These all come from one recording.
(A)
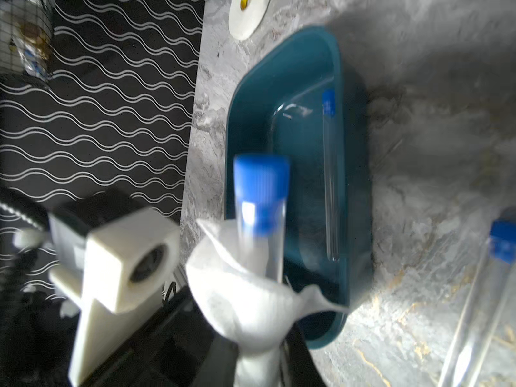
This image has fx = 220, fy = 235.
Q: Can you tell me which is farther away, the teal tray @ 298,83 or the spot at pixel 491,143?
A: The teal tray @ 298,83 is further.
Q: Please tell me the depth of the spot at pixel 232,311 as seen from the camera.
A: Estimated at 7.6 centimeters.
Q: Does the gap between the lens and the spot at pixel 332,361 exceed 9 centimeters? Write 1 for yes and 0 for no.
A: 1
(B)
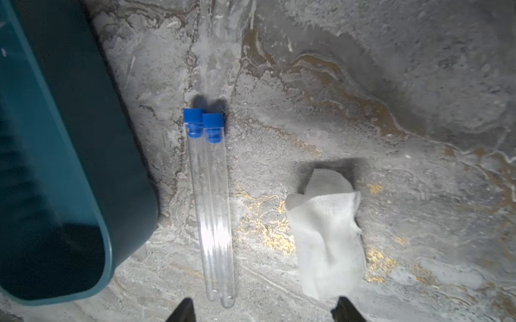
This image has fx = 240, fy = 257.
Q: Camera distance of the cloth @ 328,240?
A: Around 15.4 centimeters.
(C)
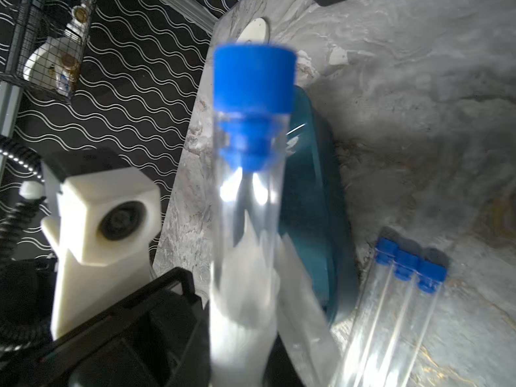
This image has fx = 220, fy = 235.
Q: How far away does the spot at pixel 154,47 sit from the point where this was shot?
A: Depth: 60.8 centimeters.
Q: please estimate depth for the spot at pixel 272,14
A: I'd say 41.3 centimeters.
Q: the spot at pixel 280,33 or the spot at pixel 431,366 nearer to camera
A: Should be the spot at pixel 431,366.
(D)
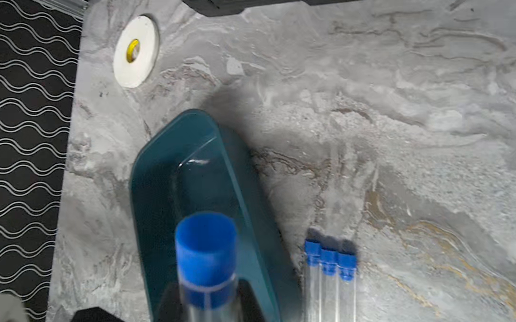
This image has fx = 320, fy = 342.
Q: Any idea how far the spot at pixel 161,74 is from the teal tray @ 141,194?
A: Around 18.9 centimeters, point to point.
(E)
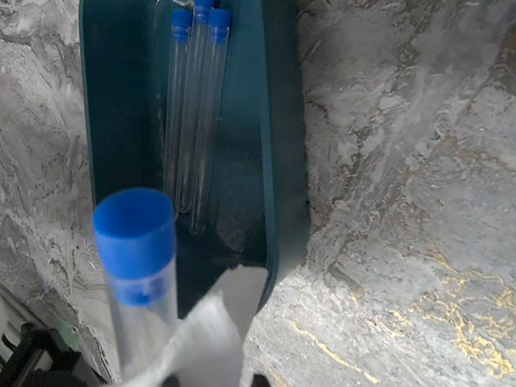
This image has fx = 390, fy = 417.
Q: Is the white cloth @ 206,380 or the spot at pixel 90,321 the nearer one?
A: The white cloth @ 206,380 is closer.
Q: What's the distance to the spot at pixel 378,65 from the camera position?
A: It's roughly 23.0 centimeters from the lens.
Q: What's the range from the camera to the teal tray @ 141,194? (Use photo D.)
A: It's roughly 40.8 centimeters from the lens.
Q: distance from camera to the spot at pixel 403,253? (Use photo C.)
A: Its depth is about 18.6 centimeters.
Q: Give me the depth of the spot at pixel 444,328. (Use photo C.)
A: That's 17.1 centimeters.
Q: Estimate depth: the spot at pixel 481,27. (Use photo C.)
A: It's 18.5 centimeters away.
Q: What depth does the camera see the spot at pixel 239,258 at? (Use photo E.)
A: It's roughly 29.9 centimeters from the lens.
